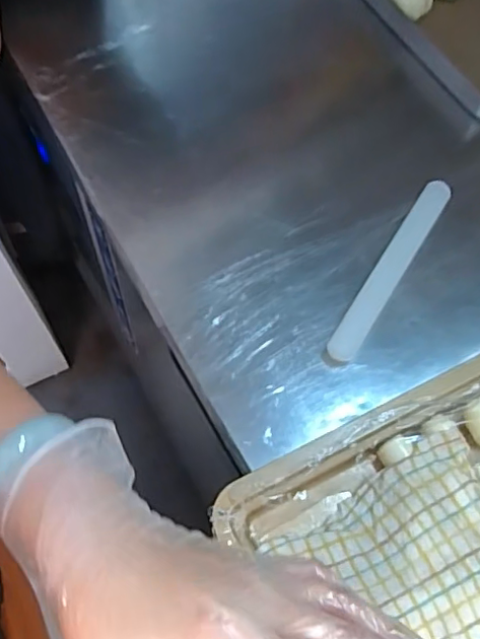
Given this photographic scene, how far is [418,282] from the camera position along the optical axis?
0.629m

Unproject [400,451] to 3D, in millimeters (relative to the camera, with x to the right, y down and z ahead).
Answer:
(137, 115, 512)

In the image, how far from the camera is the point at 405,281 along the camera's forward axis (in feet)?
2.056

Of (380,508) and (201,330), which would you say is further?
(201,330)

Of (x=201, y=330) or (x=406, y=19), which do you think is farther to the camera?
(x=406, y=19)

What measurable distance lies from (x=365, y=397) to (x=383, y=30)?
472 millimetres

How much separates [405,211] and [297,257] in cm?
11.8

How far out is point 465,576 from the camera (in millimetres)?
459

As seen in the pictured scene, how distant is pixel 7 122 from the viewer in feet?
3.545

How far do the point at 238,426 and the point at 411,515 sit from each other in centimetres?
16.8

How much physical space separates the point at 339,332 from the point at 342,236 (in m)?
0.112

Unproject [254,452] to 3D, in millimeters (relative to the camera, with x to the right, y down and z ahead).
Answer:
(13, 124, 545)

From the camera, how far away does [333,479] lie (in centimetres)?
52.0

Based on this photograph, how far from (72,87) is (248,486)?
0.508m

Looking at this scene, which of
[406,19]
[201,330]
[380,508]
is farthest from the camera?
[406,19]

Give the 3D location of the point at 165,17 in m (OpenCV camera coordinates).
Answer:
(-0.097, -0.382, 0.875)

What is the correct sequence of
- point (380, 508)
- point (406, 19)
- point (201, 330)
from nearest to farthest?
point (380, 508)
point (201, 330)
point (406, 19)

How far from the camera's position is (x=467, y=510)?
19.35 inches

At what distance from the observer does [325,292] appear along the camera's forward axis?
2.039ft

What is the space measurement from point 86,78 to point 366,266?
1.276 ft

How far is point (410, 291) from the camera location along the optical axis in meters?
0.624

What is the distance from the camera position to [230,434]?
548mm
